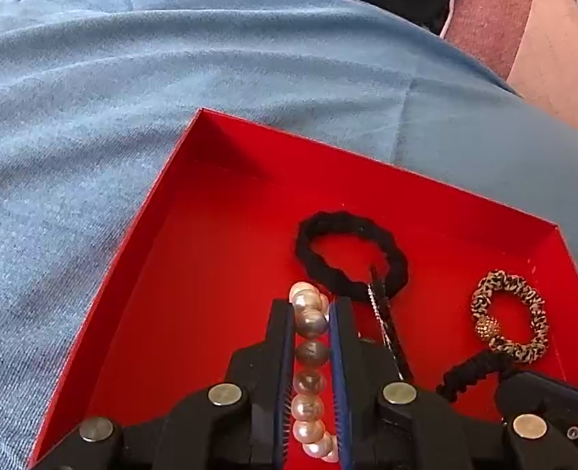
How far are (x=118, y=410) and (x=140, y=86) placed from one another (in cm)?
21.0

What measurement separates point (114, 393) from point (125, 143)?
0.467ft

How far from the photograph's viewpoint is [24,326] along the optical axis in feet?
0.471

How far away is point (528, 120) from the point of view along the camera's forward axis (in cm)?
45.0

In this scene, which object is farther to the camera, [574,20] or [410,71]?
[574,20]

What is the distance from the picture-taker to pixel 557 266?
0.226 meters

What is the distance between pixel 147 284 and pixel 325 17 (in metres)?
0.355

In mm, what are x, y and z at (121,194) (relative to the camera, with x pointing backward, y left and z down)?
(-202, 86, -19)

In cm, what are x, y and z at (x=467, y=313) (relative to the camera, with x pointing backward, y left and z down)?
(-20.8, -9.5, 4.3)

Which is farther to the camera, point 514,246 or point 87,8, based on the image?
point 87,8

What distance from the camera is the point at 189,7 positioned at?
35.5 cm

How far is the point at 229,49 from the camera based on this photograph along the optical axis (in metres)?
0.315

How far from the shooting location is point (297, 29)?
0.383 metres

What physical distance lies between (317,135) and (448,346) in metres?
0.169

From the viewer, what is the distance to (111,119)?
23.1 centimetres

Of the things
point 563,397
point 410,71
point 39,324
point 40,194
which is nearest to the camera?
point 563,397

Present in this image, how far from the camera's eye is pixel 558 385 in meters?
0.130

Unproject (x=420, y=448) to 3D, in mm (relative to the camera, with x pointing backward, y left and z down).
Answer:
(-64, -22, 38)

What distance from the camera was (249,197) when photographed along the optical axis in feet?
0.730

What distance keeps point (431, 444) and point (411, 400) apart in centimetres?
1.3

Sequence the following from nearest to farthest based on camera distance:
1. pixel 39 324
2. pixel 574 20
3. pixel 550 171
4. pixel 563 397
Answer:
pixel 563 397
pixel 39 324
pixel 550 171
pixel 574 20

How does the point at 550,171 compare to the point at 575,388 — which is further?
the point at 550,171

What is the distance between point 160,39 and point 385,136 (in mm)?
199
